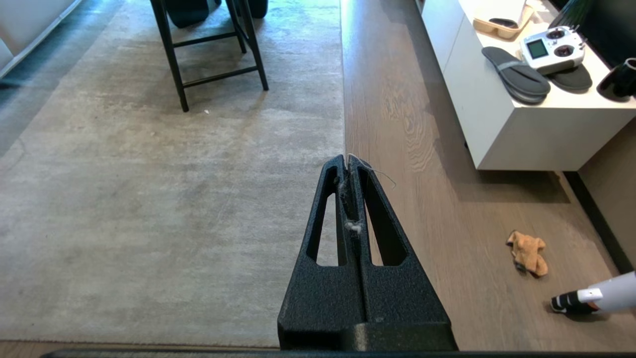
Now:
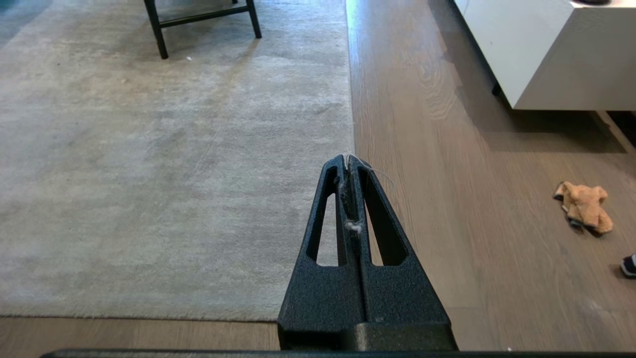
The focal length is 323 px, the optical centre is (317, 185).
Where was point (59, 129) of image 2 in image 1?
[103, 181]
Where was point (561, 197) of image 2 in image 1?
[512, 244]
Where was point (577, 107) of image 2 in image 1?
[528, 168]
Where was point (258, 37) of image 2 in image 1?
[265, 89]
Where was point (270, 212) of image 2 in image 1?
[278, 257]
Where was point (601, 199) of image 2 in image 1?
[539, 248]
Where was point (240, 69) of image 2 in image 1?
[251, 123]
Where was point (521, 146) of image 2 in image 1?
[484, 197]
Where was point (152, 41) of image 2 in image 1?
[174, 93]
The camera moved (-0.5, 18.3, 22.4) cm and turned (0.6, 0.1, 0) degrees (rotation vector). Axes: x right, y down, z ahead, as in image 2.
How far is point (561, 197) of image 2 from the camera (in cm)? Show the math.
Same point in image 1: (512, 244)
Lens distortion: small
Without the rotation = (512, 244) rotated by (-0.6, -0.1, 0) degrees = (512, 247)
Parallax in y = 247 - 197 = 50 px
Pixels from centre = 247 - 185 = 62 px
Depth = (focal length × move down - pixels from centre × move ahead) / parallax = (323 × 18.3 - 62 × 22.4) / 50 = (5910.9 - 1388.8) / 50 = 4522.1 / 50 = 90.4 cm
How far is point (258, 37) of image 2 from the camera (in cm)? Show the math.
Same point in image 1: (265, 89)
Lens distortion: small
Without the rotation = (265, 89) rotated by (-0.6, -0.1, 0) degrees = (265, 93)
Parallax in y = 93 - 37 = 56 px
Pixels from centre = 93 - 185 = -92 px
Depth = (focal length × move down - pixels from centre × move ahead) / parallax = (323 × 18.3 - (-92) × 22.4) / 56 = (5910.9 - (-2060.8)) / 56 = 7971.7 / 56 = 142.4 cm
